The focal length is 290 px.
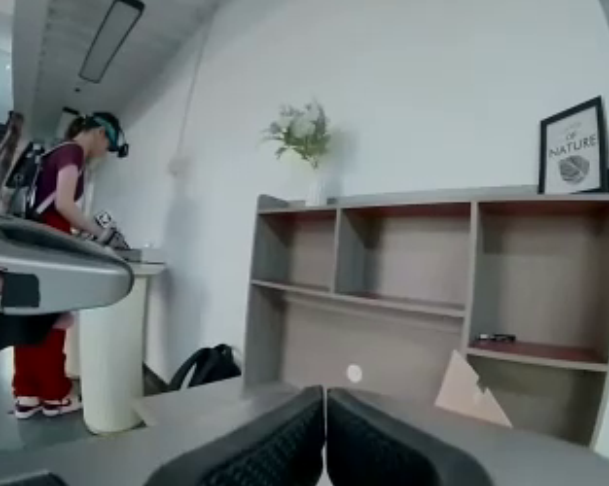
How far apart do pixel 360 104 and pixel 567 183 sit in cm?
64.6

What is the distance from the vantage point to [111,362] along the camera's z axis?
111.2 cm

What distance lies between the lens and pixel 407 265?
28.68 inches

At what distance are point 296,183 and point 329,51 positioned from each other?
21.34 inches

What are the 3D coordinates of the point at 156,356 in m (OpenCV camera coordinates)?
(-0.911, 0.694, 1.648)

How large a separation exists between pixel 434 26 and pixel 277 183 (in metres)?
0.766

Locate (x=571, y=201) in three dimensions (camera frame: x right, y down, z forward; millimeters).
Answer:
(473, -76, 408)

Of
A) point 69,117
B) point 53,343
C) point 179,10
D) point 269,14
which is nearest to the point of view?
point 53,343

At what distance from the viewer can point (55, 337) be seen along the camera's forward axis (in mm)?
1044

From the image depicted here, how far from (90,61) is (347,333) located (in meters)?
2.702

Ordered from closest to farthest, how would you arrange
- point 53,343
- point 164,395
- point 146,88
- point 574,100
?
point 574,100 < point 164,395 < point 53,343 < point 146,88

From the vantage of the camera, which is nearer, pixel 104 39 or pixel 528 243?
pixel 528 243

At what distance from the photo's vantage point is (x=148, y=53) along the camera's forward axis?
233.7 cm

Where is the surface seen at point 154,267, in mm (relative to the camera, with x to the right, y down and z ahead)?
(-809, 130, 1501)

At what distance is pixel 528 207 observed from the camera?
19.33 inches

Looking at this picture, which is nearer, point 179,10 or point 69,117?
point 179,10

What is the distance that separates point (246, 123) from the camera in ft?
4.282

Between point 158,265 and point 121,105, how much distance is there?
2853 mm

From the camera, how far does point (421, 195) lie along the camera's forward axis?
73.0 cm

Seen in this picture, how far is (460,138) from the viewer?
0.675 metres

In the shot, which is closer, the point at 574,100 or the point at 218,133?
the point at 574,100

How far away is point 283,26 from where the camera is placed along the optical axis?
124.1 centimetres

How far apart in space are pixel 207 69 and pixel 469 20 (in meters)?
1.600
